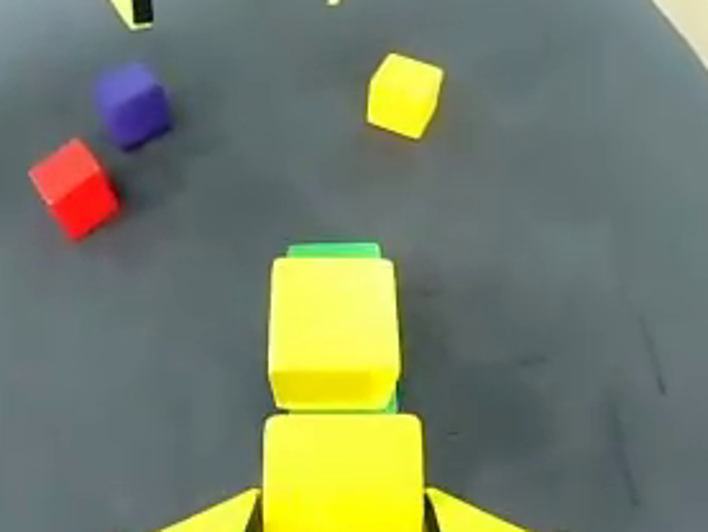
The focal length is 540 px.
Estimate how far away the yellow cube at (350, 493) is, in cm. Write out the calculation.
Physical size ≈ 3.2 cm
Opposite edges: (261, 493), (423, 493)
Apparent size = 423 − 261 = 162 px
Distance from the camera = focal length × physical size / apparent size = 540 × 3.2 / 162 = 10.7 cm
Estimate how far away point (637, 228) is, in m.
0.263
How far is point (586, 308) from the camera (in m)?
0.237
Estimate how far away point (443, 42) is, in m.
0.327
